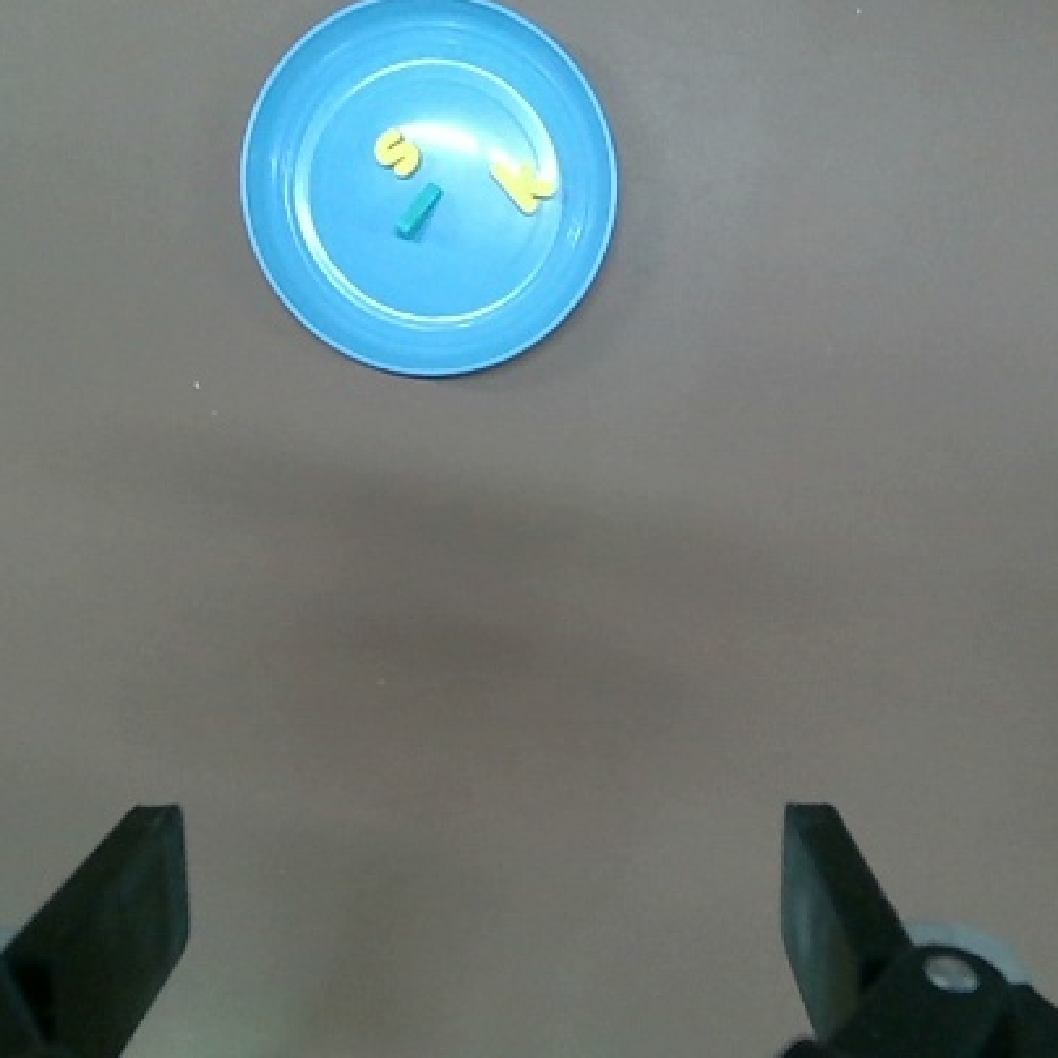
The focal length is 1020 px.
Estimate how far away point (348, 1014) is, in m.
0.64
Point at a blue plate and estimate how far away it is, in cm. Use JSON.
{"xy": [364, 286], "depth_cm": 55.5}
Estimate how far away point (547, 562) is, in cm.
58.6
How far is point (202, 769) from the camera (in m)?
0.61
